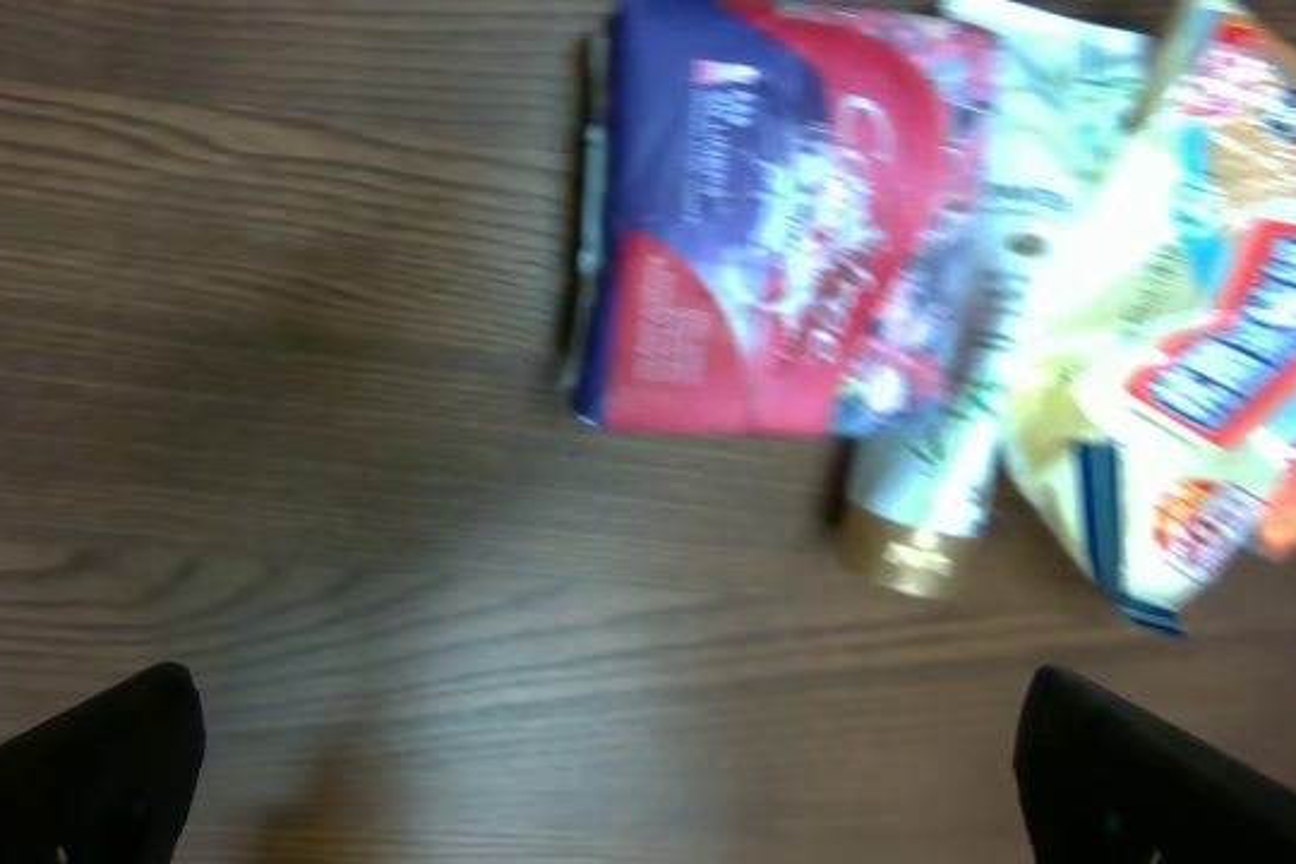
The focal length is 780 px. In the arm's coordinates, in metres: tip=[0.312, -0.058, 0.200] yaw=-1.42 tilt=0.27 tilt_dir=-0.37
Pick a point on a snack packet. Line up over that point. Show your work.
Snack packet: at (1182, 385)
Going straight down, the gripper lands at: (520, 399)
Offset right in the picture ≈ 0.250 m
Offset up in the picture ≈ 0.010 m
Picture right, in the arm's axes = (cos(yaw), sin(yaw)) = (cos(-1.42), sin(-1.42)) = (0.150, -0.989)
Picture up, in the arm's axes = (-sin(yaw), cos(yaw)) = (0.989, 0.150)
Move = offset right * picture right + offset up * picture up = 0.250 * (0.150, -0.989) + 0.010 * (0.989, 0.150) = (0.047, -0.246) m
Target = tip + move = (0.312, -0.058) + (0.047, -0.246) = (0.359, -0.304) m
Length of the move = sqrt(0.047^2 + (-0.246)^2) = 0.250 m
Already lined up (within 0.02 m)? 0.250 >= 0.02, so no
